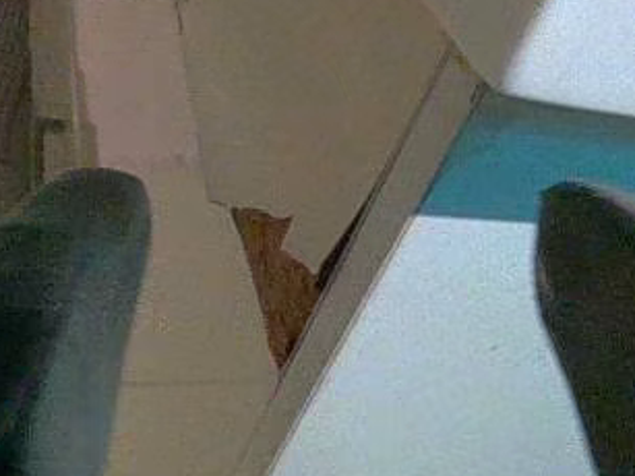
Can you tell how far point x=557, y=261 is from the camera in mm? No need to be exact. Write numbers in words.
One hundred two millimetres.

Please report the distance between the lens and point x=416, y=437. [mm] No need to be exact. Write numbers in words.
Two hundred seventy-two millimetres.

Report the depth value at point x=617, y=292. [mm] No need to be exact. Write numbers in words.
Eighty-five millimetres.

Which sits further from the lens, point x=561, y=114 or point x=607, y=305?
Point x=561, y=114.

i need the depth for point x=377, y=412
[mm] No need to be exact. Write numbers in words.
Two hundred fifty-seven millimetres.

